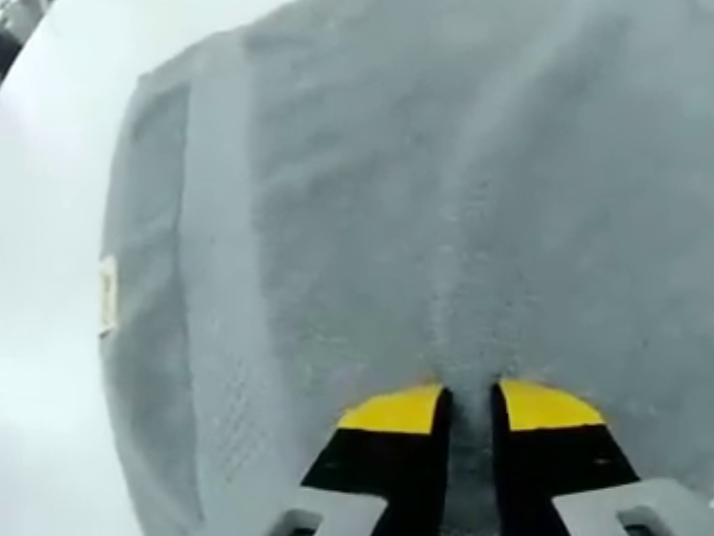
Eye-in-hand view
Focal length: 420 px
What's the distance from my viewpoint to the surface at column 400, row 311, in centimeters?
about 14.3 cm
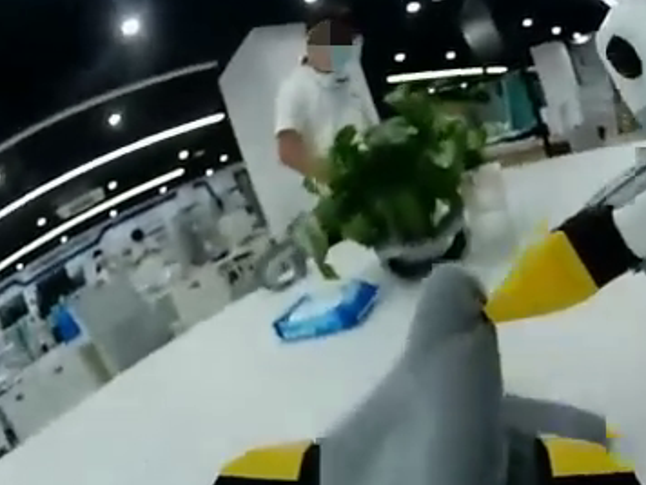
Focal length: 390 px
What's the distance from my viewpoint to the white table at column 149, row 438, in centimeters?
about 48.2 cm
